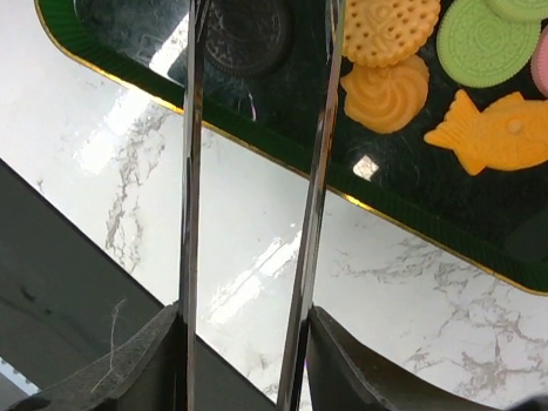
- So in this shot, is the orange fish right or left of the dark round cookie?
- right
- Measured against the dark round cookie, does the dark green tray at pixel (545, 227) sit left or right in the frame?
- right
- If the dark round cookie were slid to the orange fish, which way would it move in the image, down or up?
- down
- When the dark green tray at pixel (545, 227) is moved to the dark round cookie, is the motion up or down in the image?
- up
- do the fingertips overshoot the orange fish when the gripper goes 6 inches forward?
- yes
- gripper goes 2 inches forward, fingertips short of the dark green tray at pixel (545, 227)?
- yes
